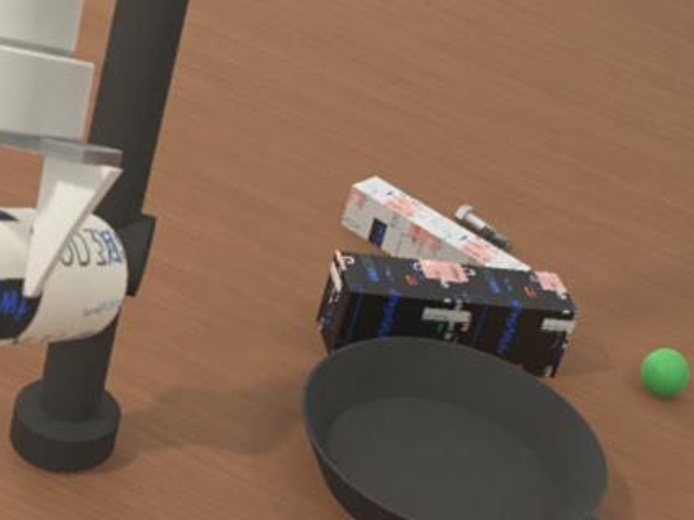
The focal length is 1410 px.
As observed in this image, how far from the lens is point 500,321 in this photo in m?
1.192

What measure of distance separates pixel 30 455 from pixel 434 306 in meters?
0.357

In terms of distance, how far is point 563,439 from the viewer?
111.7cm

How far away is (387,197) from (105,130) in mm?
511

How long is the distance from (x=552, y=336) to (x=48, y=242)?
2.481ft

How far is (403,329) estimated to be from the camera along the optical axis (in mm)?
1175

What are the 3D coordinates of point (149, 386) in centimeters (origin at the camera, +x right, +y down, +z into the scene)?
(-15.0, 9.7, 109.1)

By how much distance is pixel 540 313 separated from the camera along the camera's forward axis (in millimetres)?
1197

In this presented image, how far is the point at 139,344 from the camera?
1135 millimetres

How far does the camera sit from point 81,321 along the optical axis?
564 millimetres

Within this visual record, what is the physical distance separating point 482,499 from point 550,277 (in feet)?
0.851

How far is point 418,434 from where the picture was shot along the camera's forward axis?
111.5cm

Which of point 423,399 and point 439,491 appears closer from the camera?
point 439,491

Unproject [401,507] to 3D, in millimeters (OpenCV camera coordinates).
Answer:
(40, 181, 1033)

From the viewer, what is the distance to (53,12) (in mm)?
509
